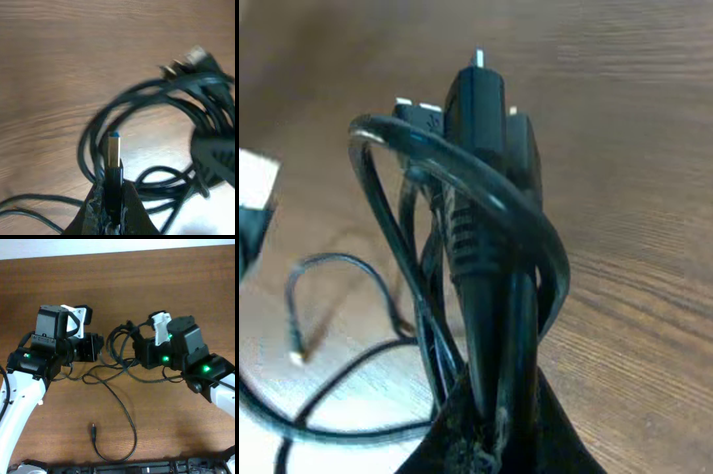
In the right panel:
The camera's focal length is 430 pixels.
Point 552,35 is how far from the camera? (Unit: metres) ~0.353 m
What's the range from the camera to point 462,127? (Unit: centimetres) ~9.4 cm
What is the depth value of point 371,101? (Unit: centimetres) ~47.3 cm
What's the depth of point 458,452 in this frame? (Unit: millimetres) ~60 mm
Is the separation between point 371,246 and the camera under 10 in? No
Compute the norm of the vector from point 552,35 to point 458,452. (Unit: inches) ~14.2 in
